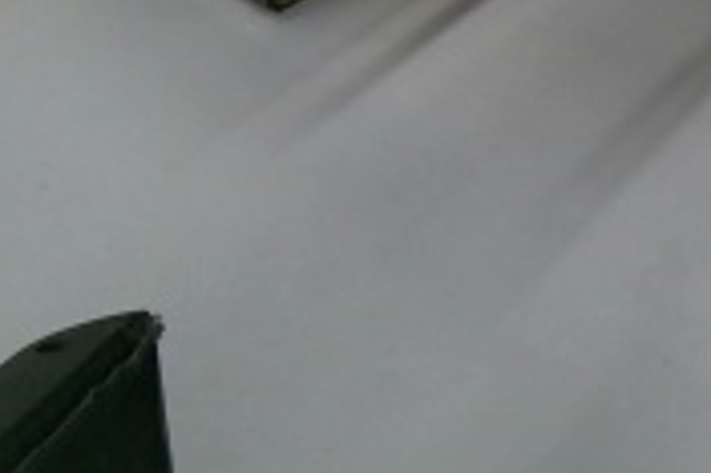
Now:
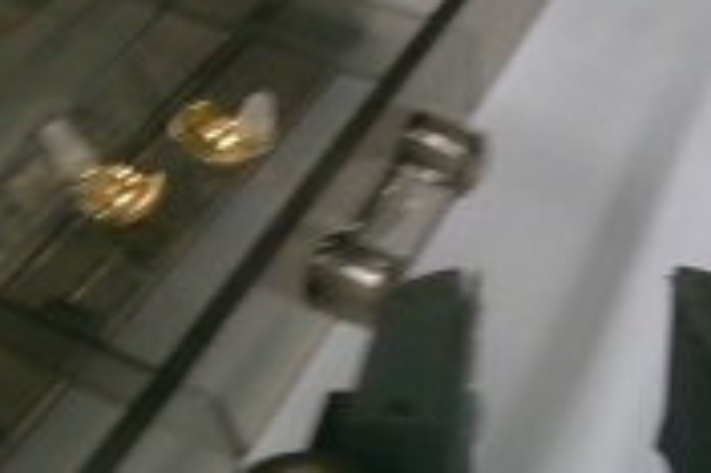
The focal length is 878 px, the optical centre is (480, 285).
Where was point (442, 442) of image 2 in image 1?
on the gripper
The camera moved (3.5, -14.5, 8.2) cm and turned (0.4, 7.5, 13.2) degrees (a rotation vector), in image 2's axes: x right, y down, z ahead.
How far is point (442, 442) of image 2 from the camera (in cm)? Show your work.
In image 1: it moves with the camera, so can't triangulate
Depth by eye ≈ 7.2 cm
